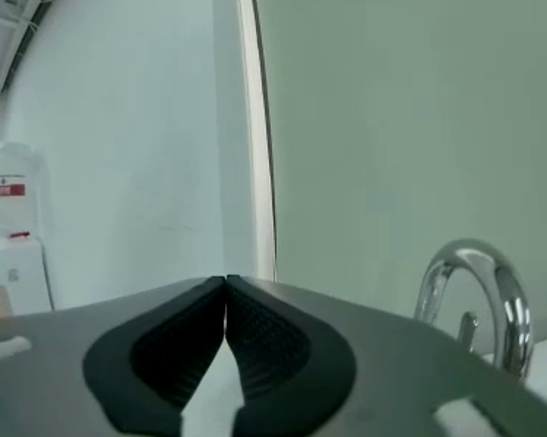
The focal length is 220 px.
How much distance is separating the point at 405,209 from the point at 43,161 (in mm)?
1302

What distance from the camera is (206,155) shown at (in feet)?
1.07

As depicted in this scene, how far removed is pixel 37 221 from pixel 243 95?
115.5 centimetres

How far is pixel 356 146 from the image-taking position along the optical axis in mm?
396

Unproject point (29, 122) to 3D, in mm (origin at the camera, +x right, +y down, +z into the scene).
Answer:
(-1452, -501, 739)

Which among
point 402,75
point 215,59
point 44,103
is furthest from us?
point 44,103

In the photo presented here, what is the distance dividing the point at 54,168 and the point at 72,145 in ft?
0.70

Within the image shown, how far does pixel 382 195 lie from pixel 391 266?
133mm

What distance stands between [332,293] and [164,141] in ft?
1.46

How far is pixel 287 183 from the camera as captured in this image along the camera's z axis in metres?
0.45

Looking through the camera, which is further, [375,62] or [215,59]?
[375,62]

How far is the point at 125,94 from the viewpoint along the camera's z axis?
1.248 ft

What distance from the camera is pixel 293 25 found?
378mm

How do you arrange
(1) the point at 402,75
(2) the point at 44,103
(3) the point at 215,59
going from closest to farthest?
(3) the point at 215,59 < (1) the point at 402,75 < (2) the point at 44,103

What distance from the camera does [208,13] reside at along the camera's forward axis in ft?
0.91

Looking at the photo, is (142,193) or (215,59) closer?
(215,59)

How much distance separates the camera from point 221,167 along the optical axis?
0.33 m

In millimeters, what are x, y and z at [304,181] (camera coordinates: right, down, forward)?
(63, -71, 440)

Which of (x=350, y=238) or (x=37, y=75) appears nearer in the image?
(x=350, y=238)

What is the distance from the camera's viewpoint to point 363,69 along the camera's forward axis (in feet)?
1.18

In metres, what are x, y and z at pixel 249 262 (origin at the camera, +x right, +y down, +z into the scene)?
(-0.042, 0.081, 0.410)

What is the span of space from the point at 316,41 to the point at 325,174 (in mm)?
282

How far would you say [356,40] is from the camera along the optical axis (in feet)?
1.15
